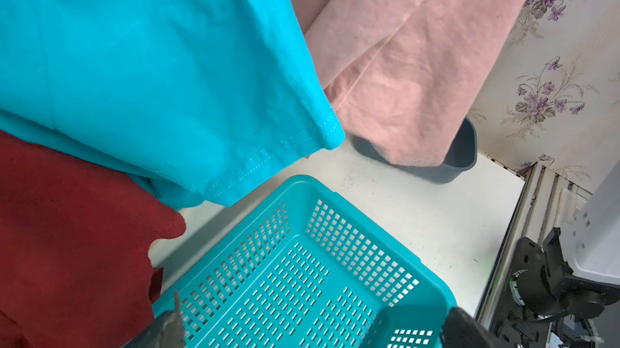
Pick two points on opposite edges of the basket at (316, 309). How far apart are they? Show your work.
Actual size ≈ 32.6 cm
Edge pixels: (164, 294), (452, 294)
Size in the image = 452 − 164 = 288 px
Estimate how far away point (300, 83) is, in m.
0.14
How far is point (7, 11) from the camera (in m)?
0.09
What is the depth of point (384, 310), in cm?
39.8
